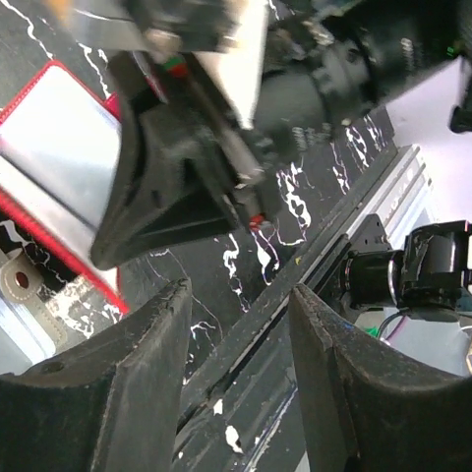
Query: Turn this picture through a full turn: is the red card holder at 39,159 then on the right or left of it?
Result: Left
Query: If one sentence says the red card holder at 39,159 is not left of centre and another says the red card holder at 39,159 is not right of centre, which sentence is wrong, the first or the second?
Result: The first
